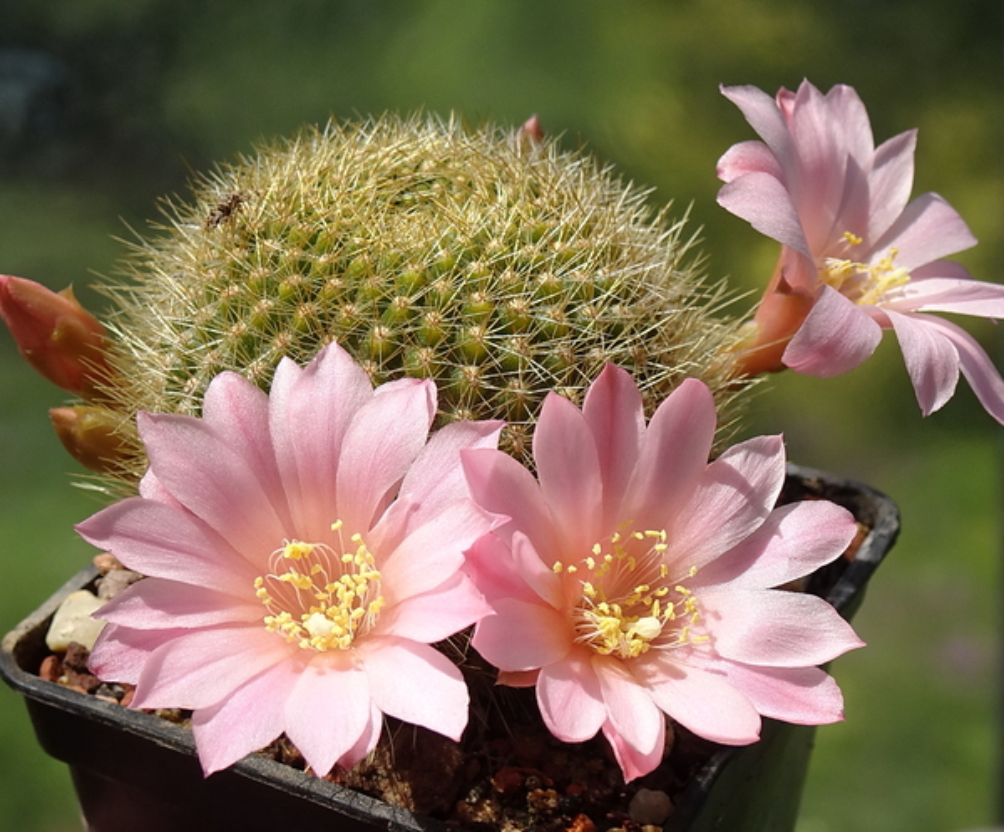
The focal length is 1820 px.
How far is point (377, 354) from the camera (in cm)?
16.7
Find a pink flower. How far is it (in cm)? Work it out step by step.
Position in the image: (297, 563)
Edge pixels: (203, 767), (397, 382)
Apparent span = √((397 − 203)² + (767 − 382)²) = 431 px
True span ≈ 3.7 cm
Depth = focal length × true span ÷ apparent span = 1820 × 3.7 ÷ 431 = 15.6 cm
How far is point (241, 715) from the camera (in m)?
0.147
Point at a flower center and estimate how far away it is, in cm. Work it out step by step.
Position in the image: (631, 598)
Edge pixels: (589, 556), (681, 645)
Apparent span = √((681 − 589)² + (645 − 556)²) = 128 px
True span ≈ 1.2 cm
Depth = focal length × true span ÷ apparent span = 1820 × 1.2 ÷ 128 = 17.1 cm
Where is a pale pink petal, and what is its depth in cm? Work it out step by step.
Position in the image: (318, 431)
Edge pixels: (300, 533), (333, 344)
Apparent span = √((333 − 300)² + (533 − 344)²) = 192 px
True span ≈ 1.7 cm
Depth = focal length × true span ÷ apparent span = 1820 × 1.7 ÷ 192 = 16.1 cm
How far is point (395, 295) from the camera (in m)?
0.169
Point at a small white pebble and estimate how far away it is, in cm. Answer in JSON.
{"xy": [76, 621], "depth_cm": 18.5}
